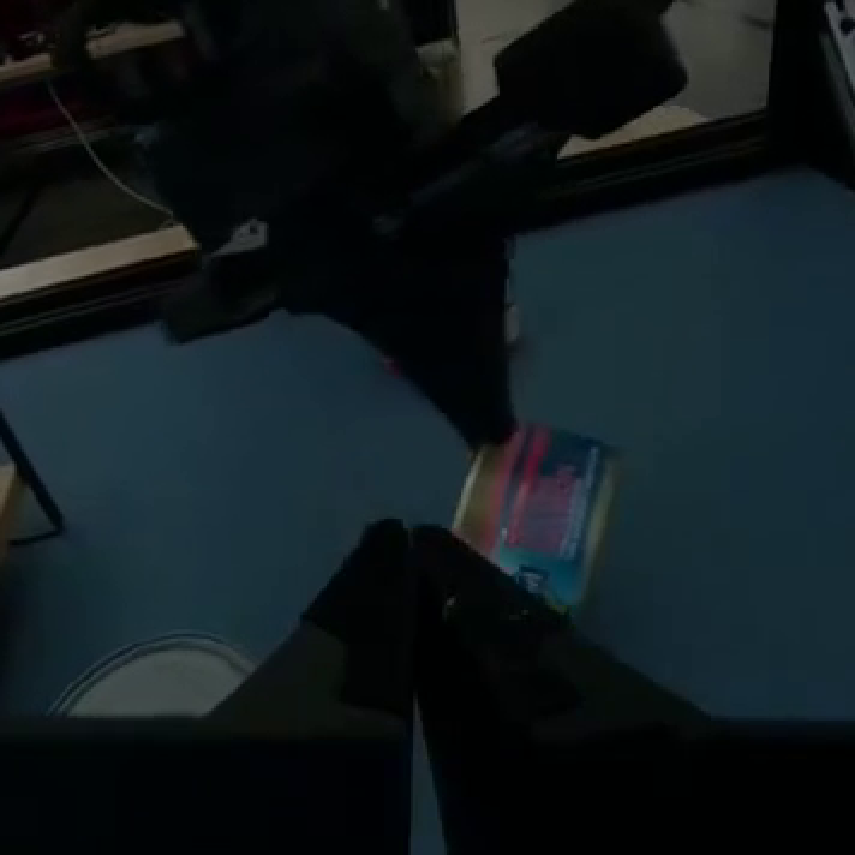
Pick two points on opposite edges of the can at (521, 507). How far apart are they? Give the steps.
Real span ≈ 4.5 cm
Endpoints: (465, 490), (602, 532)
Span in the image = √((602 - 465)² + (532 - 490)²) = 143 px
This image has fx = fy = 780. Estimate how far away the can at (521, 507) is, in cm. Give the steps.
Depth = focal length × real span / span in the image = 780 × 4.5 / 143 = 24.5 cm
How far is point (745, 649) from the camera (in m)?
0.273
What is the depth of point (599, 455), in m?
0.251
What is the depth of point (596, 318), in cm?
45.6
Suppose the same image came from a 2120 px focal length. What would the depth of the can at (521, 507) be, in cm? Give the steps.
Depth = focal length × real span / span in the image = 2120 × 4.5 / 143 = 66.7 cm
